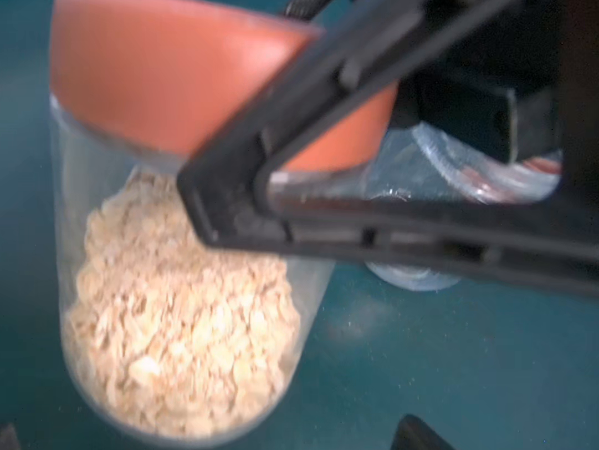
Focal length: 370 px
In this picture, how far from the camera is the spot at pixel (512,346)?
1: 44.0 cm
2: 26.5 cm
Answer: 2: 26.5 cm
In this picture, how far from the camera is the spot at pixel (339,359)?
1: 22.2 cm
2: 6.1 cm
3: 14.4 cm
4: 9.3 cm
Answer: 1: 22.2 cm
Is the spot at pixel (13,39) located more distant from the camera compared to the spot at pixel (303,435)?
1: Yes
2: No
Answer: 1: Yes
The spot at pixel (433,366) — depth?
1: 98.0 cm
2: 48.5 cm
3: 11.9 cm
4: 24.0 cm
Answer: 4: 24.0 cm
What's the camera depth reading for the spot at pixel (445,369)?
1: 12.3 cm
2: 24.2 cm
3: 47.5 cm
4: 6.3 cm
Answer: 2: 24.2 cm
Judging from the image, how far is the spot at pixel (39,139) from the spot at pixel (303,435)?
1: 23.3 cm
2: 33.4 cm
3: 16.3 cm
Answer: 1: 23.3 cm
Is the spot at pixel (39,139) at less than 9.1 cm from the camera?
1: Yes
2: No
Answer: 2: No
